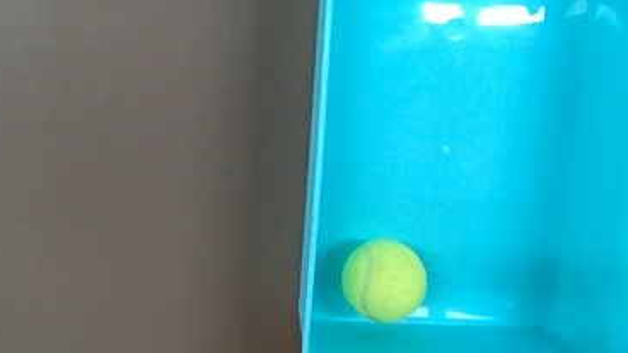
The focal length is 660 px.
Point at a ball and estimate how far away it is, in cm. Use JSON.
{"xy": [384, 278], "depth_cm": 50.5}
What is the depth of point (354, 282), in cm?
51.8
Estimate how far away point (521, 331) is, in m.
0.563
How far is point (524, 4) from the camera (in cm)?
53.0
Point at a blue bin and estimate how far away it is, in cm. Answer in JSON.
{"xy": [499, 65], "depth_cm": 53.7}
